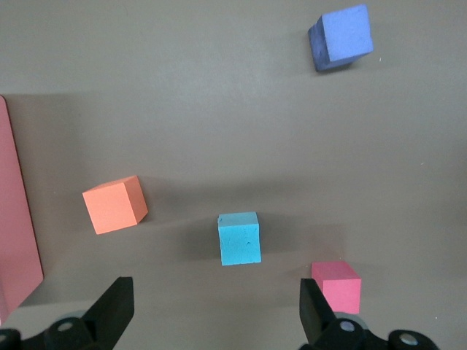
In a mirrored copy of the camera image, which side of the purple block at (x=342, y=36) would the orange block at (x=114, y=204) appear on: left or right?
right
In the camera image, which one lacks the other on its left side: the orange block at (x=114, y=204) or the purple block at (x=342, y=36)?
the orange block
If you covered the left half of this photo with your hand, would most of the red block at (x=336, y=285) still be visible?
yes
